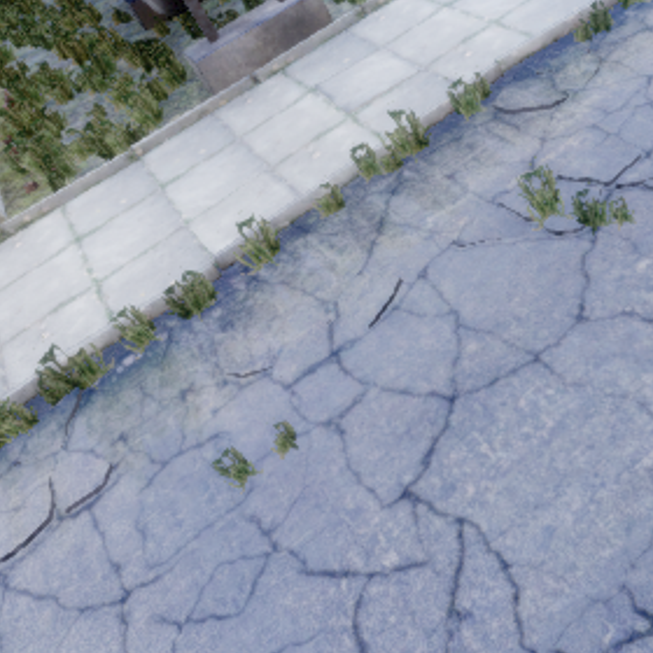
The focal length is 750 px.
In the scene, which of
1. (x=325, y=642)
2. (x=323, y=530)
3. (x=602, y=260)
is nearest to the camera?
(x=325, y=642)

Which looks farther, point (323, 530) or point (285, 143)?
point (285, 143)

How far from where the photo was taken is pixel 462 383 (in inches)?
192

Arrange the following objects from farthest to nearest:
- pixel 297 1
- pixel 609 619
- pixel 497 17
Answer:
pixel 297 1
pixel 497 17
pixel 609 619

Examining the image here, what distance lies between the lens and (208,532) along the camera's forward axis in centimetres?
510

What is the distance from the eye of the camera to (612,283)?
4.82 m

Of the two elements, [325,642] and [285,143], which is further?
[285,143]

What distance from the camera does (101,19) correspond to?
13895 mm

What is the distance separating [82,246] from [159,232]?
3.21 feet

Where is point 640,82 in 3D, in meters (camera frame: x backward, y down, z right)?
(-6.10, -2.18, 2.80)

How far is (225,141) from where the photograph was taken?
8734mm

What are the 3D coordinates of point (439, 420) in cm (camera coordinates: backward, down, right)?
(-479, 59, 75)

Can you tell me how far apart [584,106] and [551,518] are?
3.91 metres

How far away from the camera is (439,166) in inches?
260

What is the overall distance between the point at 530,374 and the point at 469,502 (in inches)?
36.1

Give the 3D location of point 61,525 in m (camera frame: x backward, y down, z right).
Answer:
(-5.77, 1.33, -1.72)

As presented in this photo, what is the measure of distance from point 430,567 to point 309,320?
92.6 inches

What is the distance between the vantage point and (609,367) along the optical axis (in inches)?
174

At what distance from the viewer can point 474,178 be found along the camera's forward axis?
626 cm

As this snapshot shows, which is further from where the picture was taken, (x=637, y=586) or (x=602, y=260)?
(x=602, y=260)

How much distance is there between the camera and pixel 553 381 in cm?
455

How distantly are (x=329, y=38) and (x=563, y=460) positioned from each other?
7046 millimetres

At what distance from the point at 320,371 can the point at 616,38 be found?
439cm
